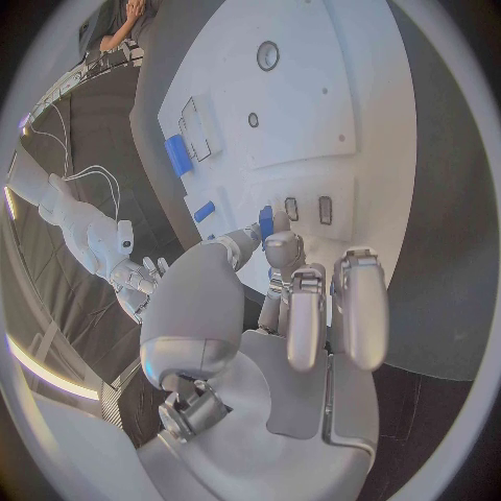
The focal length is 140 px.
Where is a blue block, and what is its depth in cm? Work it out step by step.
Position in the image: (176, 150)
Endpoints: (171, 137), (185, 172)
Size in pixels = √((185 - 171)² + (172 - 137)²) = 38 px
True size ≈ 5.7 cm
Distance = focal length · true size / size in pixels = 140 · 5.7 / 38 = 21.0 cm
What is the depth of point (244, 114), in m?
0.117
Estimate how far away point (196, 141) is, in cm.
16.6
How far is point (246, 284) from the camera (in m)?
0.346
